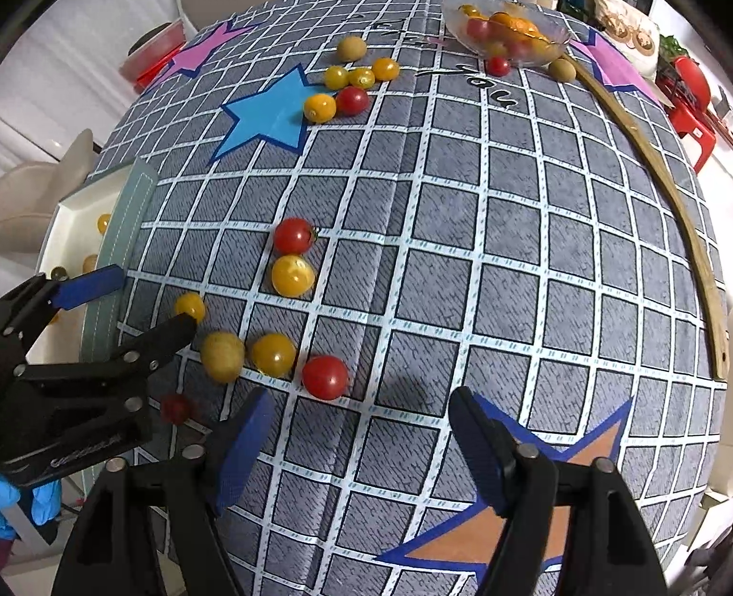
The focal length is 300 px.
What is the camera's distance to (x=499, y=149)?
0.16 meters

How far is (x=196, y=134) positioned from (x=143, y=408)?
0.825 ft

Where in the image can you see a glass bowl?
(505, 28)

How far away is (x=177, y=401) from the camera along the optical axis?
0.459 feet

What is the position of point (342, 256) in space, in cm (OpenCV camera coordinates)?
(-1.3, -2.2, 15.7)

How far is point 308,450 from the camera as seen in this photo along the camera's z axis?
0.13 m

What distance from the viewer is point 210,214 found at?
182mm

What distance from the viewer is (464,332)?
139 mm

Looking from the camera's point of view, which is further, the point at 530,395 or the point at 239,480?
the point at 530,395

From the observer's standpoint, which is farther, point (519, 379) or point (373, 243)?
point (373, 243)

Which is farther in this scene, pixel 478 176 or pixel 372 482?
pixel 478 176

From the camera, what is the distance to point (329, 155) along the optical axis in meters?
0.18

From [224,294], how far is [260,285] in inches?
1.04

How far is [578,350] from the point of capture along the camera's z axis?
12.7 centimetres

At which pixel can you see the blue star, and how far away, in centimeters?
(265, 115), 20.2 centimeters

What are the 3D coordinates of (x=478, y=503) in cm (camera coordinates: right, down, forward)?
(5.8, 10.3, 11.5)

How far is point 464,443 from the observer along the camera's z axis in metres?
0.09

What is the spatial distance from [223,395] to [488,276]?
0.16 metres

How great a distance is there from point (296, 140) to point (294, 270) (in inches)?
4.40
